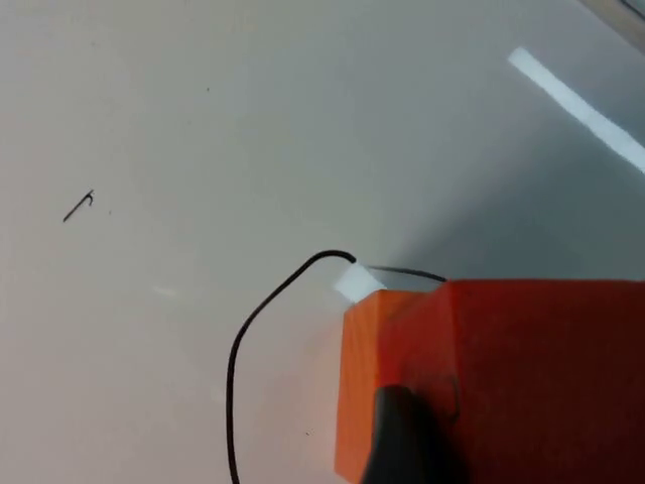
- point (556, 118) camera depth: 0.23 meters
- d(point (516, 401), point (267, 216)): 0.12 meters
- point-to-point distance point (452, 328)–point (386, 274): 0.11 meters
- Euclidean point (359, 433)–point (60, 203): 0.12 meters
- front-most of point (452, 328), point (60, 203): point (452, 328)
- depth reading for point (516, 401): 0.10 meters
